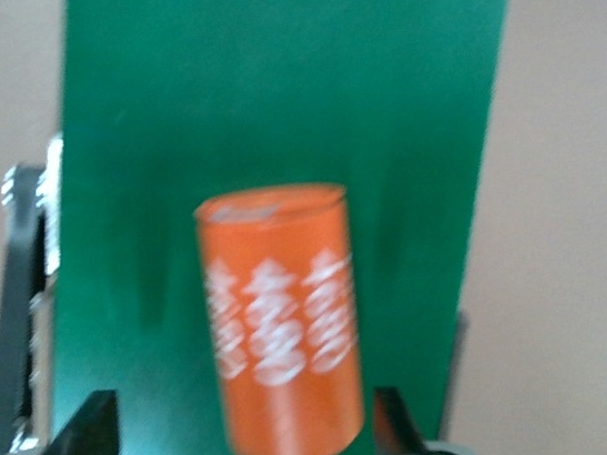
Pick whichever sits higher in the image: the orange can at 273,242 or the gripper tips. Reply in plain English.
The orange can at 273,242 is higher in the image.

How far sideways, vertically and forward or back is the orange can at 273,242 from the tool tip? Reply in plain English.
Estimate: 0.009 metres to the right, 0.058 metres up and 0.025 metres back.

